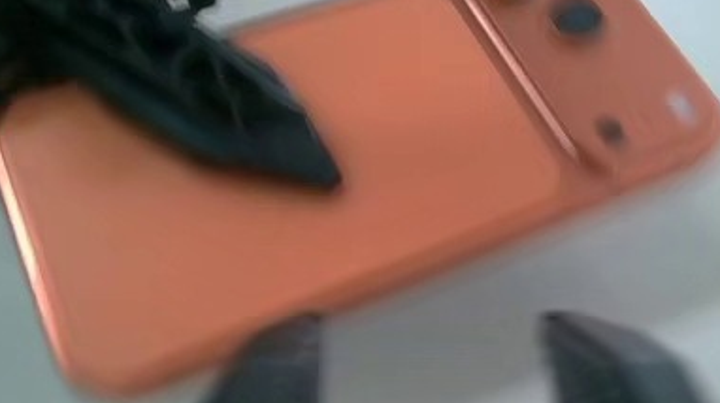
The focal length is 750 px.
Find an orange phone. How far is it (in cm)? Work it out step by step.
Location: (489, 96)
Edge pixels: (26, 262), (675, 46)
Apparent span = sqrt((675 - 26)^2 + (262 - 46)^2) = 684 px
Physical span: about 15.7 cm
Depth = focal length * physical span / apparent span = 750 * 15.7 / 684 = 17.2 cm
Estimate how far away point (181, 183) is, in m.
0.153
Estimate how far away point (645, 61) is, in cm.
18.1
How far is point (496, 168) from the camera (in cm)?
16.4
